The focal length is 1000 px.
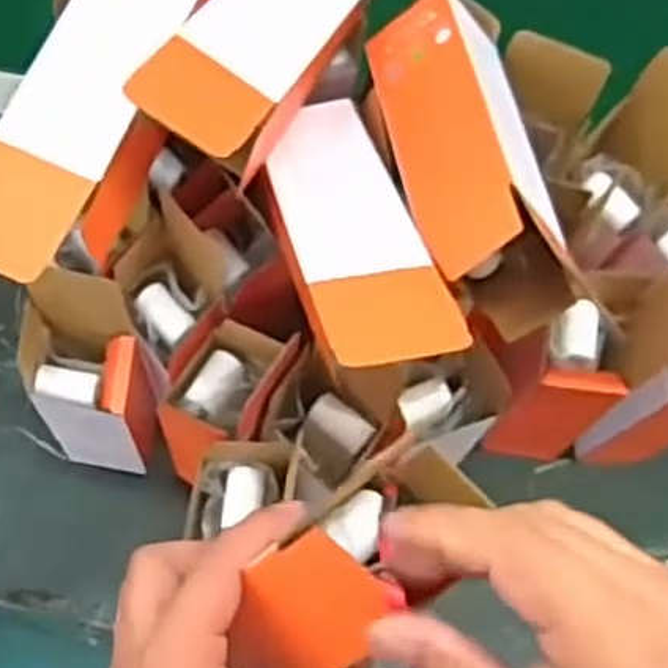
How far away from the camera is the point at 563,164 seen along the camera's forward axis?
2.209ft

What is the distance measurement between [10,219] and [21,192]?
0.016m

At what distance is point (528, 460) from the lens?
0.788 metres

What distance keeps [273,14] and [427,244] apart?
16.1 cm

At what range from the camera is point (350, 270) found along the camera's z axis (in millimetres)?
502

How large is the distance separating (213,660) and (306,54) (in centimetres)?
33.3

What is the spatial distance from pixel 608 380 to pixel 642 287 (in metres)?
0.064

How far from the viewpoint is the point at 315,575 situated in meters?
0.391

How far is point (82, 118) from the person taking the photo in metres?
0.521

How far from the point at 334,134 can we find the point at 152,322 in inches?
6.28

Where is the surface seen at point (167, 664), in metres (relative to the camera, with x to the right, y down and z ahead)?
(-0.063, 0.126, 0.368)

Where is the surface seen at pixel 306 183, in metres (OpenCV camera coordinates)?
(-0.016, -0.082, 0.563)

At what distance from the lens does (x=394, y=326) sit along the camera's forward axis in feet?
1.517

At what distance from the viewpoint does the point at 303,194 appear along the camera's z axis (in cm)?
55.5

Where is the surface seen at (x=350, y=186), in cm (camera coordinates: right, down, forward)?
(0.8, -7.9, 56.0)

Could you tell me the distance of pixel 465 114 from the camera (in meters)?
0.543

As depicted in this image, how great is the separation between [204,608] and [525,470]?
45.5 centimetres

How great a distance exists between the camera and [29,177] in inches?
20.11
